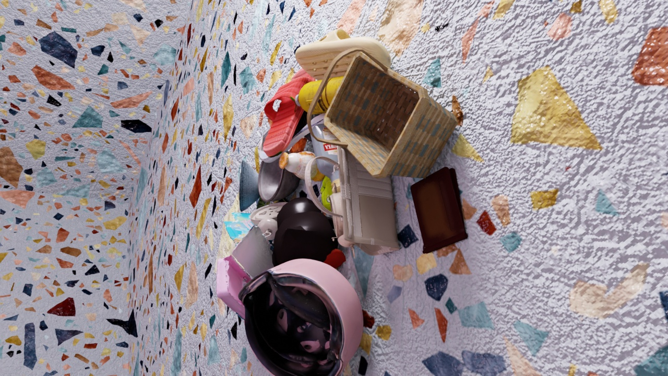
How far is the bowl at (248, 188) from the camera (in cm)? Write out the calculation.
Edge pixels: (244, 160), (245, 210)
Actual size ≈ 13.2 cm
Apparent size = √((245 - 244)² + (210 - 160)²) = 50 px
Focal length ≈ 480 px
Depth = focal length × actual size / apparent size = 480 × 13.2 / 50 = 126.7 cm
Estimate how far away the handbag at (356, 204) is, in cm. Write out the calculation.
Edge pixels: (344, 148), (344, 246)
Actual size ≈ 16.3 cm
Apparent size = 246 - 148 = 98 px
Depth = focal length × actual size / apparent size = 480 × 16.3 / 98 = 79.8 cm
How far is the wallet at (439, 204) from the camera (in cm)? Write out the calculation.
Edge pixels: (432, 173), (446, 246)
Actual size ≈ 11.6 cm
Apparent size = √((446 - 432)² + (246 - 173)²) = 74 px
Depth = focal length × actual size / apparent size = 480 × 11.6 / 74 = 75.2 cm
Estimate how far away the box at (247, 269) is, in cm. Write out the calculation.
Edge pixels: (262, 233), (223, 302)
Actual size ≈ 16.3 cm
Apparent size = √((262 - 223)² + (302 - 233)²) = 79 px
Depth = focal length × actual size / apparent size = 480 × 16.3 / 79 = 99.0 cm
